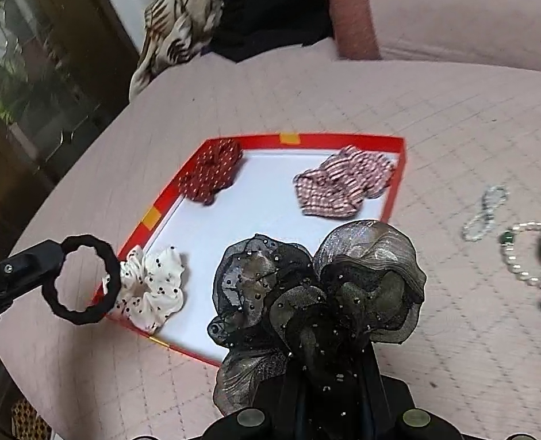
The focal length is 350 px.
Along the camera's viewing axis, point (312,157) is 15.5 inches out.
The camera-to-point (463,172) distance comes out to 12.2 inches.
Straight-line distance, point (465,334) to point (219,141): 13.8 inches.
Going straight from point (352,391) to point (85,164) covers 31.1 inches.
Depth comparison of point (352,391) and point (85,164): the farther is point (85,164).
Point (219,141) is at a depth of 17.1 inches.
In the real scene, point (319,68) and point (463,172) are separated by 14.9 inches, point to point.
